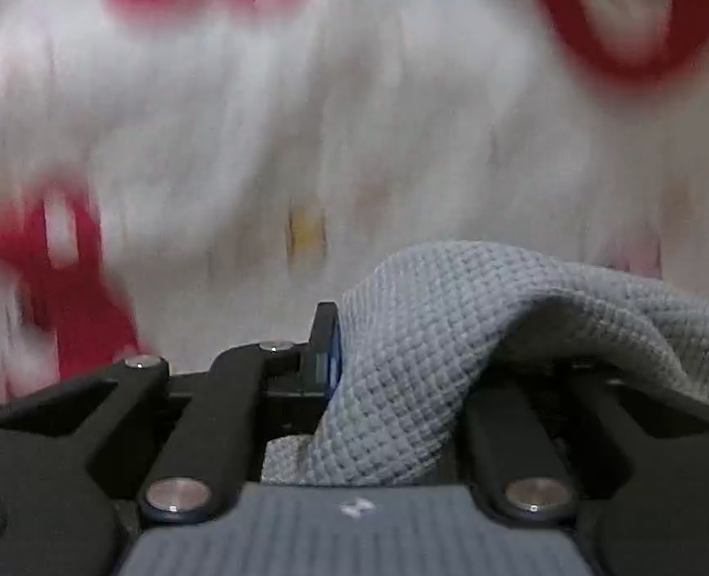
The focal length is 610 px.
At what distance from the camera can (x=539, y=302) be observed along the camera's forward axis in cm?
9.3

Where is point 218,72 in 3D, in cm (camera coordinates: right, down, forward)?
(-10.4, -16.0, 43.4)

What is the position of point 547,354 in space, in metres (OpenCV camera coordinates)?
(0.032, 0.012, 0.100)

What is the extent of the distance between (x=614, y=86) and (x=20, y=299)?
0.558 metres

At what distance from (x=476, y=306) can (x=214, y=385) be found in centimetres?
4.2

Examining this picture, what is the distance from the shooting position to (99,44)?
43.0 centimetres

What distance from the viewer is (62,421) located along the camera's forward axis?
82 millimetres

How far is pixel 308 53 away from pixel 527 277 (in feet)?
1.239

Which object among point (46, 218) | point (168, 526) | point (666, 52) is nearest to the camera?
point (168, 526)

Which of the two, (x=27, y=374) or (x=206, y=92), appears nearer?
(x=206, y=92)

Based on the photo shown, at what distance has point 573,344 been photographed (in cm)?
9.8

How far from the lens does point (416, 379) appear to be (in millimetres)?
92

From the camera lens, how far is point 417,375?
0.092 meters

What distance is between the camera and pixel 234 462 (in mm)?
73

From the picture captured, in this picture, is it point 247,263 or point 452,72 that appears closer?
point 452,72

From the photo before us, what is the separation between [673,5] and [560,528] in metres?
0.484

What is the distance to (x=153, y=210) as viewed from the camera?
0.480 m

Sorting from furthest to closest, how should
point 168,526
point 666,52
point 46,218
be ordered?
point 46,218, point 666,52, point 168,526

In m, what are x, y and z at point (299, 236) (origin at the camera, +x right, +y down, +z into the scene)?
(-0.044, -0.041, 0.490)

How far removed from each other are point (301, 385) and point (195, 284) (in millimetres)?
428

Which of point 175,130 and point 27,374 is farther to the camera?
point 27,374

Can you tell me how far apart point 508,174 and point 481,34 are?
11.1 centimetres

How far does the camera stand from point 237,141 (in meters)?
0.454
